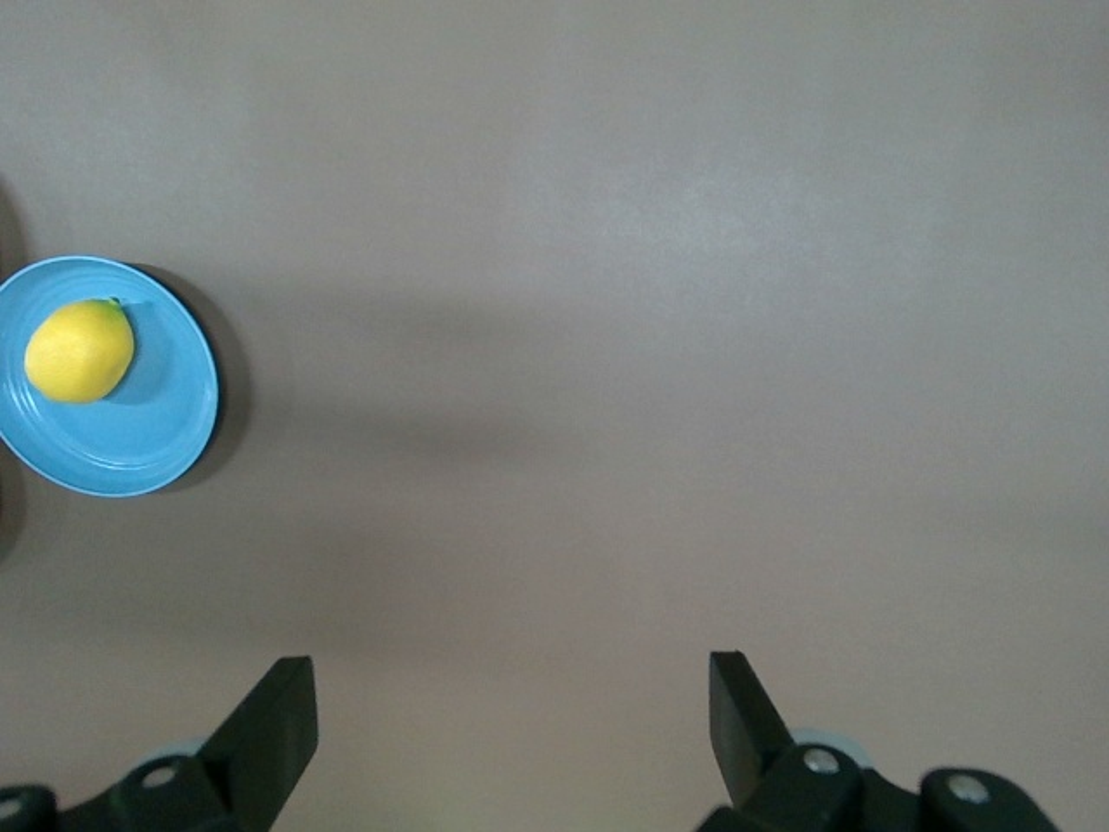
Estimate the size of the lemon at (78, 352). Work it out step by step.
Actual size: about 7.7 cm
Edge pixels: (78, 302), (78, 403)
Apparent size = 403 - 302 = 101 px
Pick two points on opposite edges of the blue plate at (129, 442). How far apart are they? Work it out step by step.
Actual size: about 19.5 cm
Edge pixels: (109, 260), (109, 496)
Apparent size = 496 - 260 = 236 px
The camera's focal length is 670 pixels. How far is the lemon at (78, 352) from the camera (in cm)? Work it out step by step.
Distance from the camera = focal length * actual size / apparent size = 670 * 7.7 / 101 = 51.1 cm
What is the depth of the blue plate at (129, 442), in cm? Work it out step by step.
Distance from the camera = focal length * actual size / apparent size = 670 * 19.5 / 236 = 55.4 cm
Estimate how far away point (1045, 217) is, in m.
0.508
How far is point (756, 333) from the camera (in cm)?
53.7
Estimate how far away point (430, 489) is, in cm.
57.6
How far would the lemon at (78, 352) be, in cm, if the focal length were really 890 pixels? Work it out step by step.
Distance from the camera = focal length * actual size / apparent size = 890 * 7.7 / 101 = 67.9 cm
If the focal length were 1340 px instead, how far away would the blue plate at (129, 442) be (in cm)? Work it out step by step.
Distance from the camera = focal length * actual size / apparent size = 1340 * 19.5 / 236 = 110.7 cm
